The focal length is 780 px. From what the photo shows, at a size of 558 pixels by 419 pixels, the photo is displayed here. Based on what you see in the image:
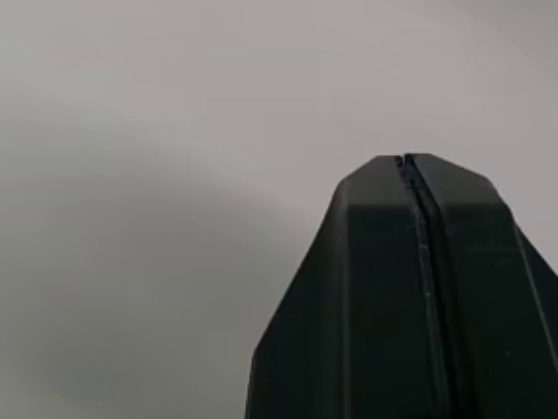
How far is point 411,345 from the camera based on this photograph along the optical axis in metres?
0.062

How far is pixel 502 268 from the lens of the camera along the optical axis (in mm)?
67

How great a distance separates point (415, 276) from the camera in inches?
2.64

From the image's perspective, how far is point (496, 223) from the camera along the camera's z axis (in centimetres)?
7.2

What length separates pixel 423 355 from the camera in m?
0.061

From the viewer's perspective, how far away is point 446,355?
6.2 centimetres

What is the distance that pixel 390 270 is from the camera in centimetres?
6.8

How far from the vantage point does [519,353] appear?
0.061 meters
